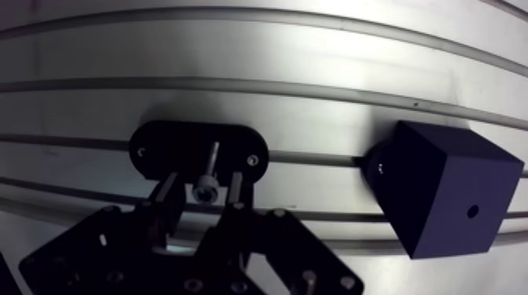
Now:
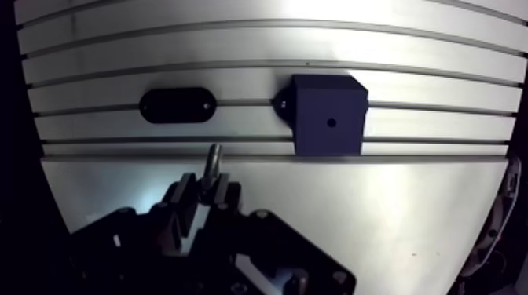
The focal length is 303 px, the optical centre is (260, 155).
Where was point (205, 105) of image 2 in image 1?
[250, 159]
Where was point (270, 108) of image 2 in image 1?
[355, 172]
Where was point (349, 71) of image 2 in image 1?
[469, 124]
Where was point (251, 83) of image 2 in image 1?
[333, 128]
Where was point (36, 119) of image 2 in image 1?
out of view
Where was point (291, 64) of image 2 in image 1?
[393, 103]
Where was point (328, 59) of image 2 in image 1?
[446, 101]
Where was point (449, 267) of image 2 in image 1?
out of view
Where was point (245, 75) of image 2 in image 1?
[324, 114]
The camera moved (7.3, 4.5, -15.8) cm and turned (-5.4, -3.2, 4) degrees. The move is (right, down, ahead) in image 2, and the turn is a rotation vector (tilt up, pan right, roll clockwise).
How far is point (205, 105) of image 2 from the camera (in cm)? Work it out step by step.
Same point in image 1: (250, 159)
Lens distortion: small
Corrected for the turn = (250, 159) rotated by (5.4, 3.2, -4) degrees = (266, 131)
Disparity in x = 266 − 205 = 61 px
Pixels from centre = 266 − 260 = 6 px
Depth = (focal length × move right − pixels from centre × move ahead) / disparity = (303 × 7.3 − 6 × (-15.8)) / 61 = (2211.9 − (-94.8)) / 61 = 2306.7 / 61 = 37.8 cm
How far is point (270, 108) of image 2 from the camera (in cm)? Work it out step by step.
Same point in image 1: (355, 172)
Lens distortion: small
Corrected for the turn = (355, 172) rotated by (5.4, 3.2, -4) degrees = (374, 136)
Disparity in x = 374 − 270 = 104 px
Pixels from centre = 374 − 260 = 114 px
Depth = (focal length × move right − pixels from centre × move ahead) / disparity = (303 × 7.3 − 114 × (-15.8)) / 104 = (2211.9 − (-1801.2)) / 104 = 4013.1 / 104 = 38.6 cm
